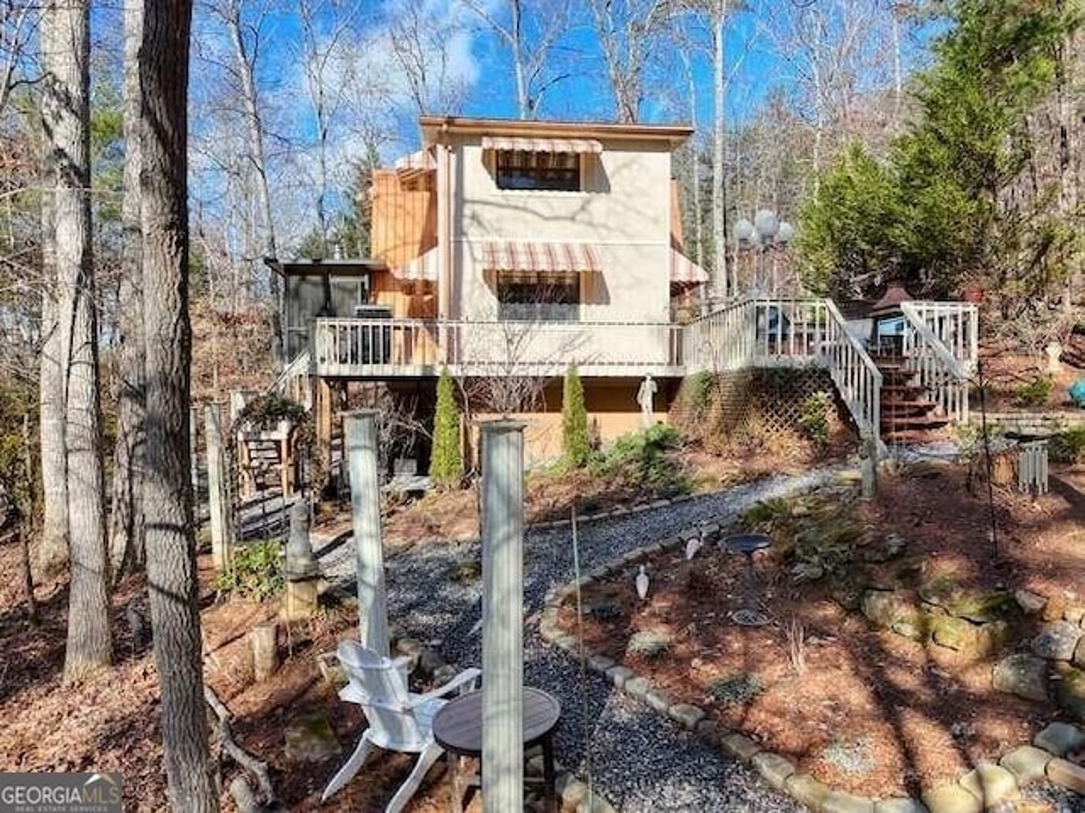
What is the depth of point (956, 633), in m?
4.715
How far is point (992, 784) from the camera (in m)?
3.512
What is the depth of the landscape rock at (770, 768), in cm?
381.4
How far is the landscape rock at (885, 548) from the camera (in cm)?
575.8
